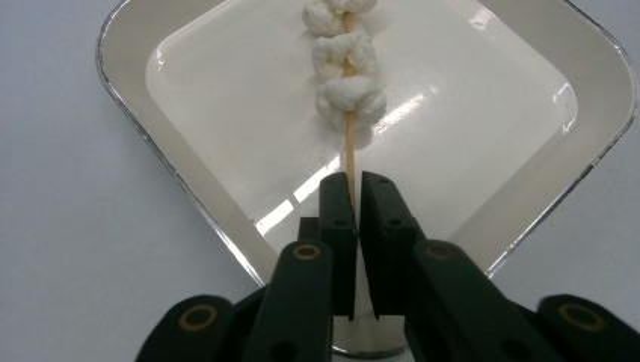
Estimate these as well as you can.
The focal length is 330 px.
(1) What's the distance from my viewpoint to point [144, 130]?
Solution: approx. 10.2 cm
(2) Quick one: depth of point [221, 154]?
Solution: approx. 12.0 cm
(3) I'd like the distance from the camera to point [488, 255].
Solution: approx. 11.2 cm
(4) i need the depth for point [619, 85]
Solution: approx. 11.8 cm
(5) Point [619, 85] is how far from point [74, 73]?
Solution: approx. 20.6 cm
